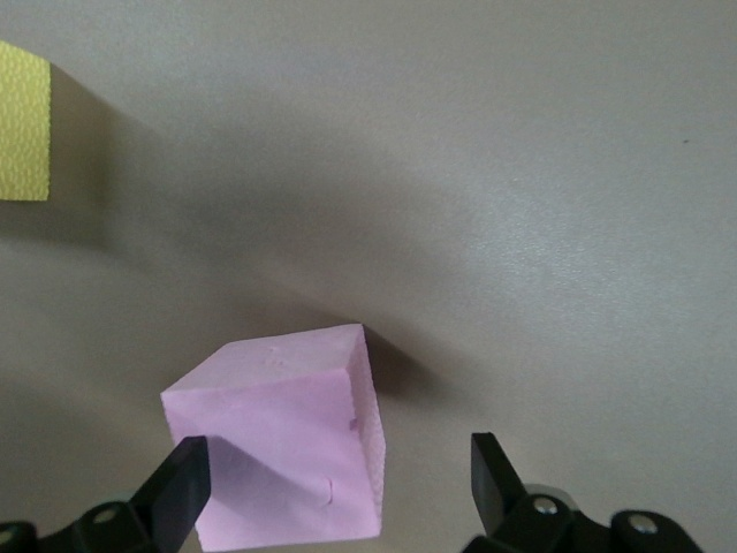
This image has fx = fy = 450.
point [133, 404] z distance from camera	0.208 meters
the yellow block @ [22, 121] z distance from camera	0.181 meters
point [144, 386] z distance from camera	0.207 meters
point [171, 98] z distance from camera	0.187 meters
